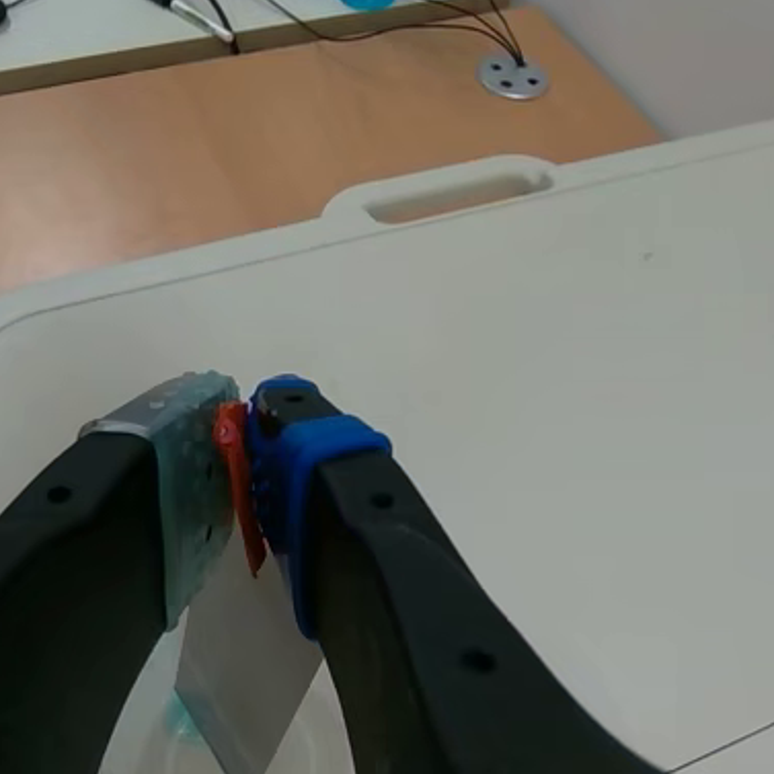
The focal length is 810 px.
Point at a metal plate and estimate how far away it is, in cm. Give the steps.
Pixel: (512, 83)
Edge pixels: (480, 67), (546, 89)
Size in the image = √((546 - 480)² + (89 - 67)²) = 70 px
Actual size ≈ 7.1 cm
Distance from the camera = focal length × actual size / size in the image = 810 × 7.1 / 70 = 82.2 cm
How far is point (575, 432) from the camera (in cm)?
33.1
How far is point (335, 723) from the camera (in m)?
0.261
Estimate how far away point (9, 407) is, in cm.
31.4
